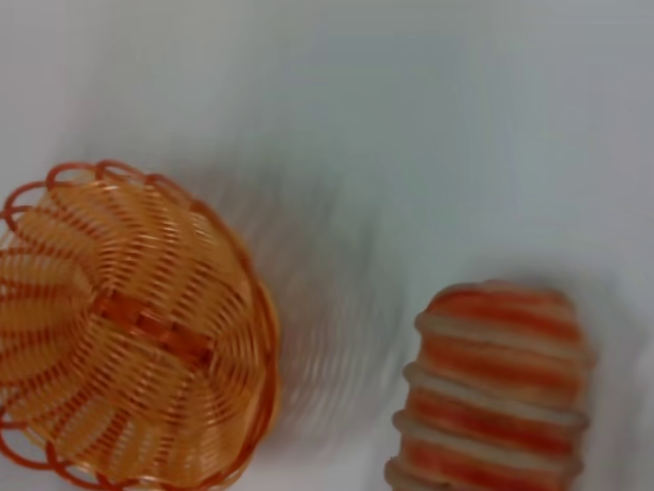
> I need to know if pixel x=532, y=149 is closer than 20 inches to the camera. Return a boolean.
True
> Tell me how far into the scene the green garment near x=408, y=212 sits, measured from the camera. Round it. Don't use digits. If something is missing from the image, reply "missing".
missing
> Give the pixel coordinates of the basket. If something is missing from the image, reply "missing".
x=124, y=327
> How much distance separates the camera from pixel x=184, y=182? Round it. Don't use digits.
Fourteen inches
